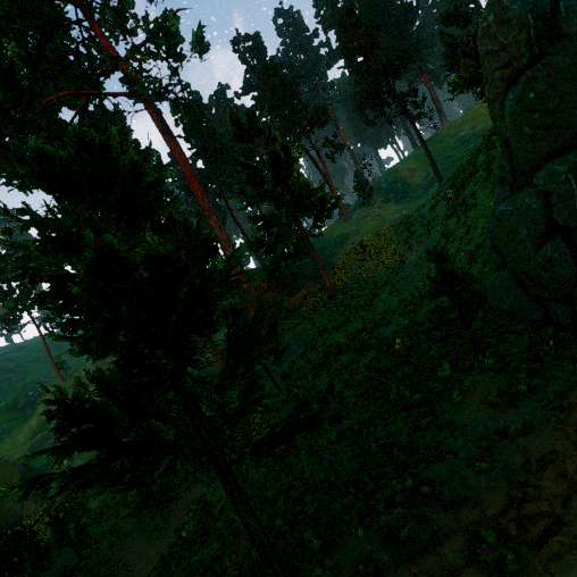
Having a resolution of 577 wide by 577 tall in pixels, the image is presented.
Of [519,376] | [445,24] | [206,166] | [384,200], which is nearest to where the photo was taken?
[519,376]

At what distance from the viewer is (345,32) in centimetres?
4591

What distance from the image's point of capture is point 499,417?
8710 mm

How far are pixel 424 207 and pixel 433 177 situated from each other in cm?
2287

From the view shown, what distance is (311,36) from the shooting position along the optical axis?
266 feet

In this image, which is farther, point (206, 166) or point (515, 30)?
point (206, 166)

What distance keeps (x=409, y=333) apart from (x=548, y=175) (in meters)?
8.02

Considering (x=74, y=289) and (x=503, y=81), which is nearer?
(x=74, y=289)

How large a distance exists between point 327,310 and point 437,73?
6889 cm

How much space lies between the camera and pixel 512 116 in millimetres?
12800

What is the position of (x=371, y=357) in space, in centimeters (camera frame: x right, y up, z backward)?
(383, -315, -1594)

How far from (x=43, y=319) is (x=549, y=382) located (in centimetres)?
7582

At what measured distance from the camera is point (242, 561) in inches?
401

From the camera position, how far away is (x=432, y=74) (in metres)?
74.9

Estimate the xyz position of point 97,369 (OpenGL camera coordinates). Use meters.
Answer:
(-4.95, -2.18, -9.81)

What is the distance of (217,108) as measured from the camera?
76.8 m

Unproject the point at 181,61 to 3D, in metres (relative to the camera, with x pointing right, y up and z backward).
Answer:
(-8.48, 18.18, -32.04)

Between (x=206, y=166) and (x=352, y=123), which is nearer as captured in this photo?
(x=206, y=166)

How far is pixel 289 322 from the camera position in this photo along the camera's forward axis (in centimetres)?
876

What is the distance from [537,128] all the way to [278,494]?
15289 millimetres

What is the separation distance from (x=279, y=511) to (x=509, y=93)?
16357 mm

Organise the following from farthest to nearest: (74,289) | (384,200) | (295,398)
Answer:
1. (384,200)
2. (295,398)
3. (74,289)

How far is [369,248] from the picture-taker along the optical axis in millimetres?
34674
